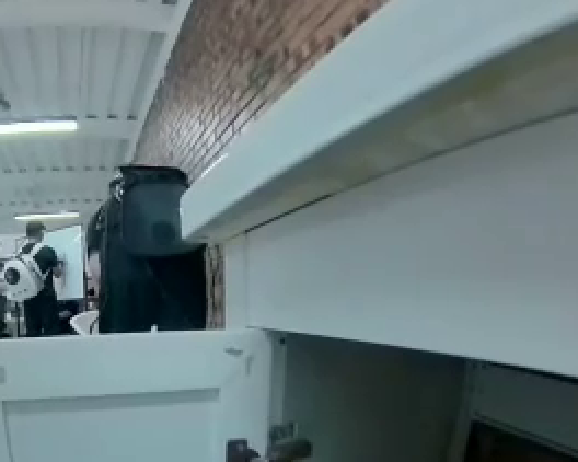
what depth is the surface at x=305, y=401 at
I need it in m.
0.325 m
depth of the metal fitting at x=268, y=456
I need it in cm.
28.3 cm
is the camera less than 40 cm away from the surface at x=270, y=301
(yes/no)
Yes
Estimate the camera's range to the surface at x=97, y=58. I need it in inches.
107.2 in
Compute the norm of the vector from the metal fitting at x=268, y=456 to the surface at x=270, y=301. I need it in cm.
15.6 cm
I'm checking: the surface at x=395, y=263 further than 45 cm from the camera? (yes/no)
No
